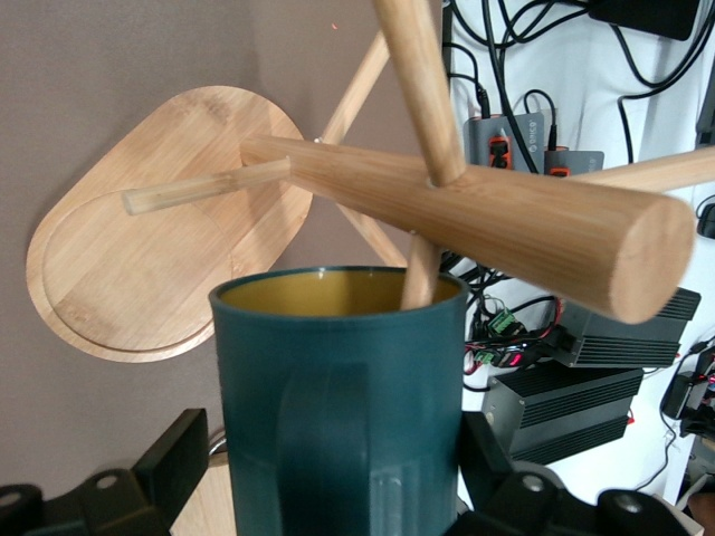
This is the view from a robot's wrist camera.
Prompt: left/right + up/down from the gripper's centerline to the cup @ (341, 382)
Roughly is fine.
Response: Slide 6 mm to the right and 41 mm up.

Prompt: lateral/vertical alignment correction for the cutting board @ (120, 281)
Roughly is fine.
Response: Shift 157 mm to the left and 44 mm up.

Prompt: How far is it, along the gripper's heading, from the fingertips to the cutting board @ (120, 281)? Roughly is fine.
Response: The cutting board @ (120, 281) is 138 mm ahead.

